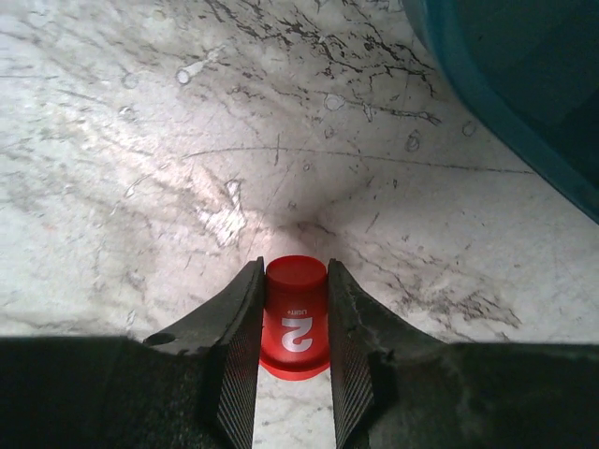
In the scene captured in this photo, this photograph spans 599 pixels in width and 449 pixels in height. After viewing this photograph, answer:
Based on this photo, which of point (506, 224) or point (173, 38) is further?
point (506, 224)

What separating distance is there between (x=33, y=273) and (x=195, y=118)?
0.12 metres

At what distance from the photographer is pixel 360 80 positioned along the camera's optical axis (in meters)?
0.14

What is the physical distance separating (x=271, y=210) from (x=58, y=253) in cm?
10.6

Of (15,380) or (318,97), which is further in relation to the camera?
(318,97)

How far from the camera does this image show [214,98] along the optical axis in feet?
0.46

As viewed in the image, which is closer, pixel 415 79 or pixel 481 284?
pixel 415 79

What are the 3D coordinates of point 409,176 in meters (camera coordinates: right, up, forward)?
(0.046, 0.021, 0.155)

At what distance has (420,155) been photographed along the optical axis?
151mm

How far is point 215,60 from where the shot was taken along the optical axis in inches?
5.22

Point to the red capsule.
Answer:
[295,329]

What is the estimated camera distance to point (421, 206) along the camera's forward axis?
0.534 feet

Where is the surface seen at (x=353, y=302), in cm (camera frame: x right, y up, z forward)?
(1.4, -2.0, 9.7)

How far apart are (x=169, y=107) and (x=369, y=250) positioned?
0.11m

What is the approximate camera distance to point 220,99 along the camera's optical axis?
0.14m

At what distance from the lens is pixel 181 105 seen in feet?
0.46

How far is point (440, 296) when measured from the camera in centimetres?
18.9

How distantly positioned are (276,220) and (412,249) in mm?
66

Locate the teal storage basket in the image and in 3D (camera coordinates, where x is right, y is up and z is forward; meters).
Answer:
(524,94), at (0.082, 0.049, 0.134)
